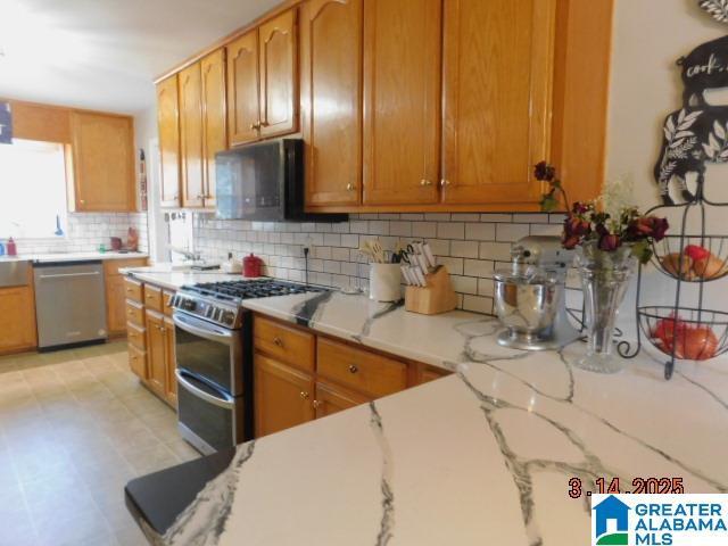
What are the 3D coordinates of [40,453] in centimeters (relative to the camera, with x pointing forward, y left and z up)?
(267, 183, -102)

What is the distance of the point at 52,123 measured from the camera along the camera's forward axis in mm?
4797

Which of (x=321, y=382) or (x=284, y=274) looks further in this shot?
(x=284, y=274)

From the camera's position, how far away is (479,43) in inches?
63.2

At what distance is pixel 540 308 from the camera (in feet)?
4.91

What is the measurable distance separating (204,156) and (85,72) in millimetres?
1383

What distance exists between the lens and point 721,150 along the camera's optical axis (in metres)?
1.34

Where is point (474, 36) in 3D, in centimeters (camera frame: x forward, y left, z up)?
(162, -38, 81)

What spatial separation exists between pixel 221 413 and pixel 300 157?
53.5 inches

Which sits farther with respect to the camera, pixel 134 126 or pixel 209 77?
pixel 134 126

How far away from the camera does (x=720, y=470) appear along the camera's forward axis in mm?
810

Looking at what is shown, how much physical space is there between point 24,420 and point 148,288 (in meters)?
1.16

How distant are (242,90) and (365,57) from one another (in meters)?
1.07

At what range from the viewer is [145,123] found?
5.11 metres

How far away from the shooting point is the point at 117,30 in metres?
2.81

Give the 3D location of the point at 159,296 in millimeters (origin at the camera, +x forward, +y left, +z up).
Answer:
(3111, 1345, -154)

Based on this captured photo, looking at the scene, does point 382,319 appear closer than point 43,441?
Yes

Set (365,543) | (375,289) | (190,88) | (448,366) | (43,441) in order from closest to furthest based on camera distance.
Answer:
(365,543) < (448,366) < (375,289) < (43,441) < (190,88)

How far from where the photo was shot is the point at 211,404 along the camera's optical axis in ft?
8.05

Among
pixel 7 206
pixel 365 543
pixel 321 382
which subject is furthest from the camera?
pixel 7 206

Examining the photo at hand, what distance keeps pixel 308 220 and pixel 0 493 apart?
6.55ft

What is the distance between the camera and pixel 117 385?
12.4 feet

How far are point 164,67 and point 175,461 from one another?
2765 mm
